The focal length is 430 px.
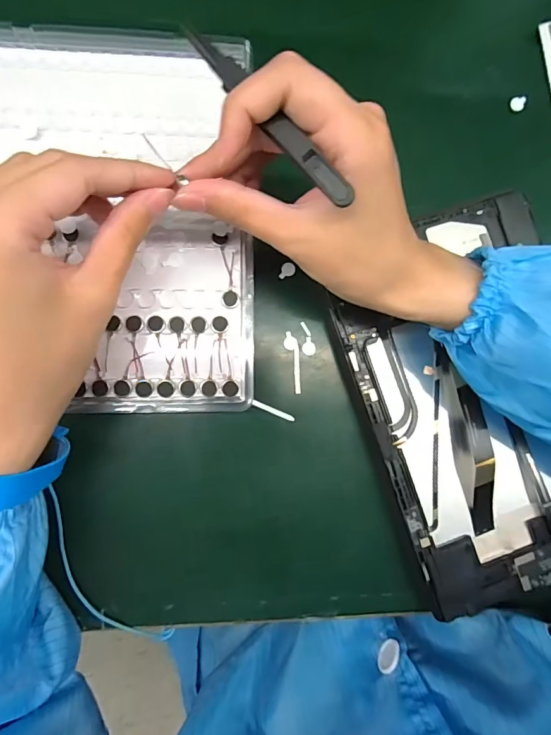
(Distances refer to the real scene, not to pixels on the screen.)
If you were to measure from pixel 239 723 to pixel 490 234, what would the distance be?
35.3cm

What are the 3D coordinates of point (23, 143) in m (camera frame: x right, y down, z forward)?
(-0.141, -0.125, 0.226)

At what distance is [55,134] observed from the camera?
0.752 feet

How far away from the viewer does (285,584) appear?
277mm

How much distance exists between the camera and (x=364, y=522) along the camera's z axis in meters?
0.288

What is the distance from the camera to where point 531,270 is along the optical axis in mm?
224

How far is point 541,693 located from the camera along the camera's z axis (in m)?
0.226

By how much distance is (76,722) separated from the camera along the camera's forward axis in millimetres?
266

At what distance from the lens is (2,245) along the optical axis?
13.8 centimetres

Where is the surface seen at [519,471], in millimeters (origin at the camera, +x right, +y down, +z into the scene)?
(157, 66, 286)

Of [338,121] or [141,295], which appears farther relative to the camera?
[141,295]

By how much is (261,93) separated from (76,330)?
0.389 ft

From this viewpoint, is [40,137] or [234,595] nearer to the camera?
[40,137]

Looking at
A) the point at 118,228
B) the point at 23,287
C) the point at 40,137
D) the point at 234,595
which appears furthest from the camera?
the point at 234,595

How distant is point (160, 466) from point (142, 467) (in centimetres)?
1.2

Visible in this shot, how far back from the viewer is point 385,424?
0.270m

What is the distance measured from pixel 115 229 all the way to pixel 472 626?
0.315m

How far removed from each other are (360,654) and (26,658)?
20.8 centimetres

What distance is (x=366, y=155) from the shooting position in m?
0.174

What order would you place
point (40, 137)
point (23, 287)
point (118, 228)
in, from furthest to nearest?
point (40, 137), point (118, 228), point (23, 287)

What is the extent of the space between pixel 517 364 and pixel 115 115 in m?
0.258

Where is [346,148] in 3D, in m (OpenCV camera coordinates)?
(0.029, -0.090, 0.172)

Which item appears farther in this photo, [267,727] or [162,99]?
[267,727]
